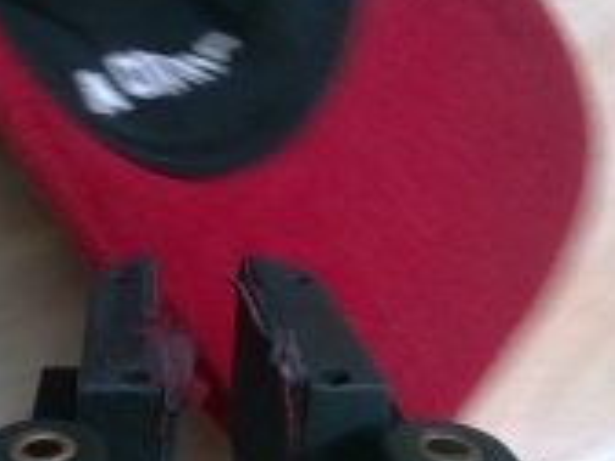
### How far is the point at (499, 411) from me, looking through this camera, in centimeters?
Around 19.5 cm.

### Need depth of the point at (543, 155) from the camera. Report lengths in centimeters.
23.8 cm.

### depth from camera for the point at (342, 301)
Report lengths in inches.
The camera is 7.3 in from the point at (342, 301).

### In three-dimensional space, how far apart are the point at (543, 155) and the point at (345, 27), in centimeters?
Just about 6.4 cm.

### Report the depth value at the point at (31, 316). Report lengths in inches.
Depth: 6.4 in.

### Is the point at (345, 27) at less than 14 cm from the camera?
No

